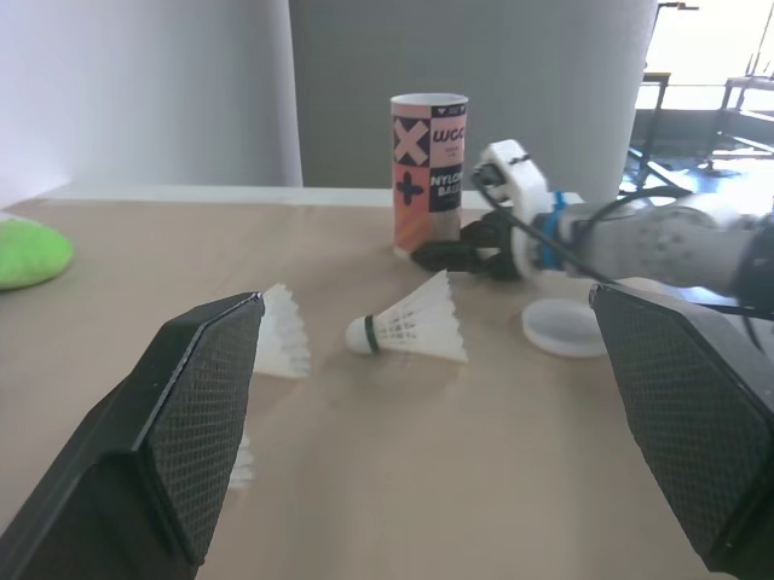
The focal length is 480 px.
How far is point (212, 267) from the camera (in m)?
0.44
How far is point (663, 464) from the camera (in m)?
0.07
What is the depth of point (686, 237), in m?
0.31
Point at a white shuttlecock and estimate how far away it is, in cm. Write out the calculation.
Location: (420, 325)
Edges: (347, 341), (453, 316)
Size in pixels = sqrt((453 - 347)**2 + (341 - 316)**2) = 109 px
Real size ~ 7.3 cm
Distance from the camera = focal length * real size / size in pixels = 480 * 7.3 / 109 = 32.1 cm
